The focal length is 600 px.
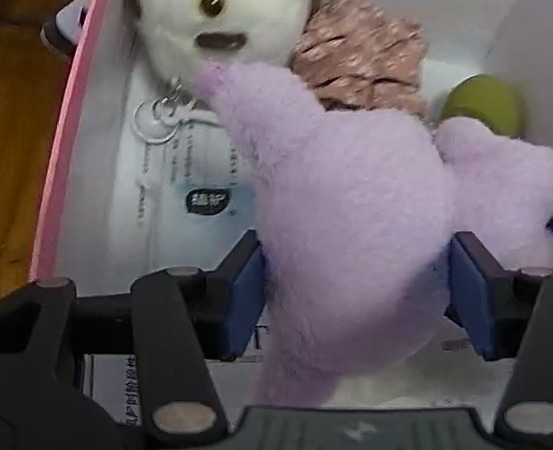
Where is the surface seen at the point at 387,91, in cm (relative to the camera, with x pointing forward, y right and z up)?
(27.1, 5.2, 6.2)

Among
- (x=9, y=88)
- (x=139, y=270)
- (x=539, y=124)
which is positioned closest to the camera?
(x=139, y=270)

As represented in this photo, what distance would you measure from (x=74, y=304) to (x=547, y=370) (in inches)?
2.96

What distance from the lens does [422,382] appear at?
0.221m

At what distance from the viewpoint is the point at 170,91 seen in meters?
0.265

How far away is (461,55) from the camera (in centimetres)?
31.8

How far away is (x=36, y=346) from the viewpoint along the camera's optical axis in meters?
0.083

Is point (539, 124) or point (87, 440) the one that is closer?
point (87, 440)

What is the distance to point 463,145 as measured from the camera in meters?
0.176

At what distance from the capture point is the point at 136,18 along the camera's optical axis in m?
0.225

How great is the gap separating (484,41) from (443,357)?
183 millimetres

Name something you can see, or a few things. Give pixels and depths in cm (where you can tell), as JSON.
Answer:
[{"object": "panda plush", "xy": [217, 8], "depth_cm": 21.2}, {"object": "pink box", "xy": [89, 124]}, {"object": "purple plush", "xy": [354, 205], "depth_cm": 14.1}]

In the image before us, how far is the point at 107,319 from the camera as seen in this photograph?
0.100 metres

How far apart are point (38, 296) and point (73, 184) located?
0.063 metres

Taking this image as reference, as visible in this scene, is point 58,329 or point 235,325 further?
point 235,325

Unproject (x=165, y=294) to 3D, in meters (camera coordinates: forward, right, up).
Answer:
(0.106, -0.020, -0.013)

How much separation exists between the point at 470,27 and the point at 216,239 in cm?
17.8

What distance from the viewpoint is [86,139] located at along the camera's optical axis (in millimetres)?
172
